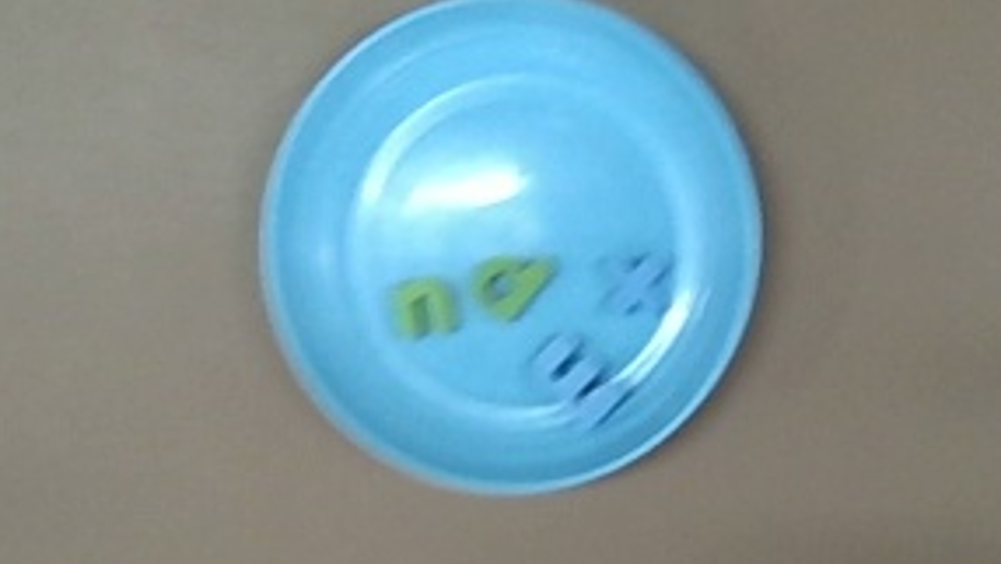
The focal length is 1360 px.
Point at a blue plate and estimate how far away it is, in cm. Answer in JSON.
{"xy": [512, 197], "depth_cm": 56.2}
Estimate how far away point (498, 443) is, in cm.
56.6
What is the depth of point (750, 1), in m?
0.547
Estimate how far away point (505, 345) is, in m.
0.569
